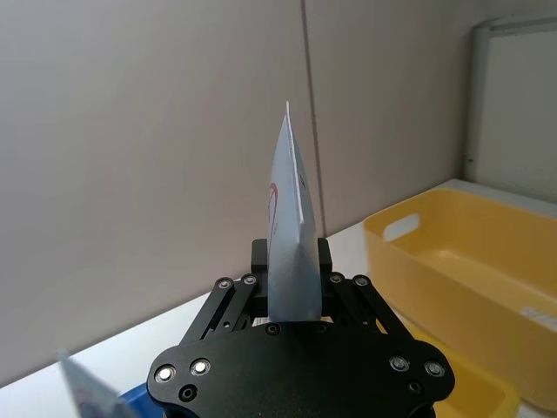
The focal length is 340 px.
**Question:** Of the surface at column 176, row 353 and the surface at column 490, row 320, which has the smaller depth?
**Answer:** The surface at column 176, row 353 is in front.

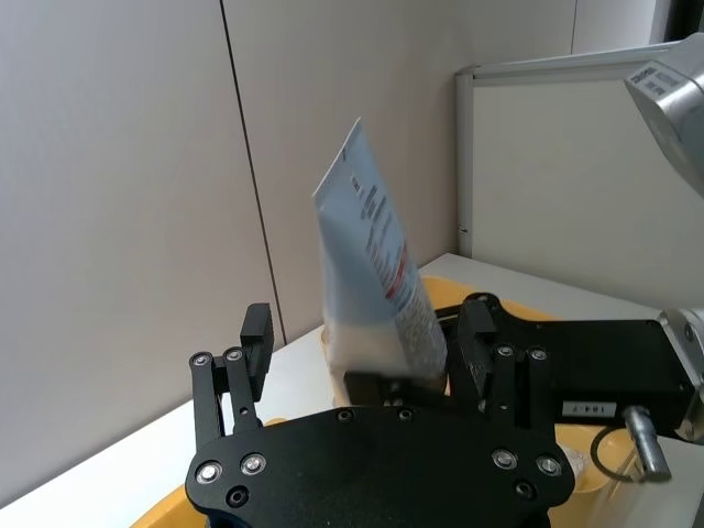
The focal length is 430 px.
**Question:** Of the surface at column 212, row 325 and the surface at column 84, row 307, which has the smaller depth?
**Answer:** The surface at column 84, row 307 is in front.

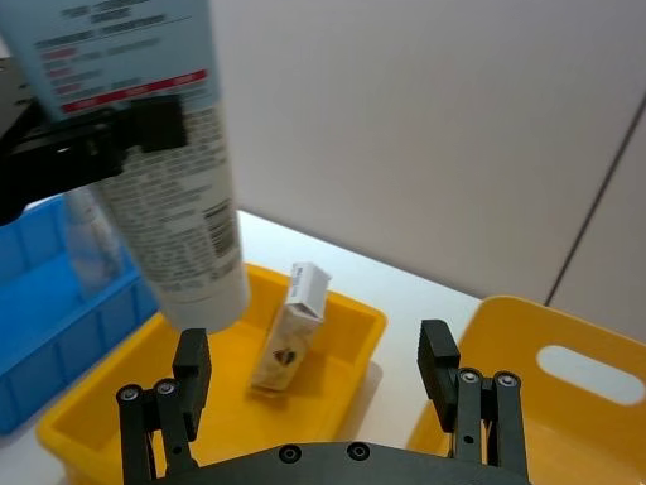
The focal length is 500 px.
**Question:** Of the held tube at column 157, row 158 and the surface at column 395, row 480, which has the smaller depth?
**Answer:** The surface at column 395, row 480 is in front.

